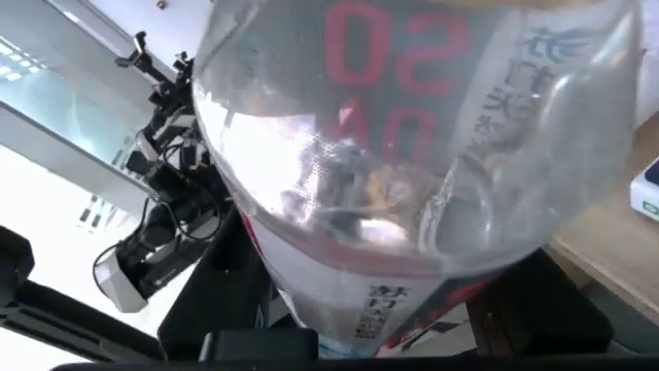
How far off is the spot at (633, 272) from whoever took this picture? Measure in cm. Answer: 40.9
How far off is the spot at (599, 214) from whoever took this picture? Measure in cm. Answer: 46.7
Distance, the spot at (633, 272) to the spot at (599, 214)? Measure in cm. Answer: 8.8
